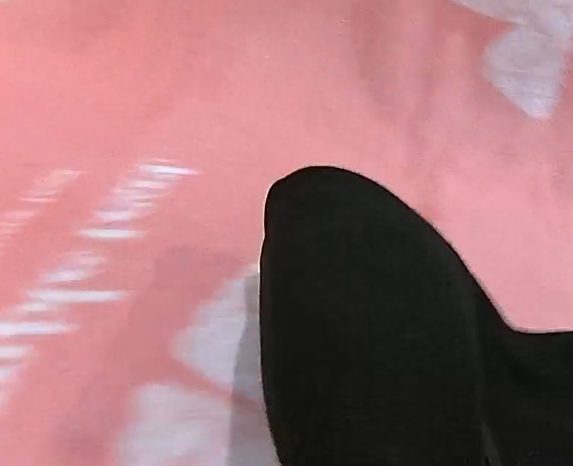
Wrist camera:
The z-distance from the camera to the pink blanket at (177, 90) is 388 mm.
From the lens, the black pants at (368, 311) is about 126 mm away.
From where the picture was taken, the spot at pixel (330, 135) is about 428 mm away.
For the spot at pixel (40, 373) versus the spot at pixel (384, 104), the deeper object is the spot at pixel (384, 104).
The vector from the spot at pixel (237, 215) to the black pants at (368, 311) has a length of 194 mm.
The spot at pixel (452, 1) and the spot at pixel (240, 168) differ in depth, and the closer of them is the spot at pixel (240, 168).
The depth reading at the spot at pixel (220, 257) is 279 mm.
